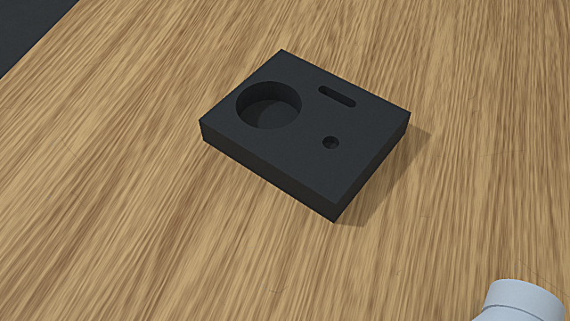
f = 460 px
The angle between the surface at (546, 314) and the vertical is 71°.
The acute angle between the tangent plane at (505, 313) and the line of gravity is 47°.
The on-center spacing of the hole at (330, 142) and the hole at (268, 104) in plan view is 1.8 inches.
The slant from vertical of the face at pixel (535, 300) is 89°.
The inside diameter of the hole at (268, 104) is 1.6 inches.
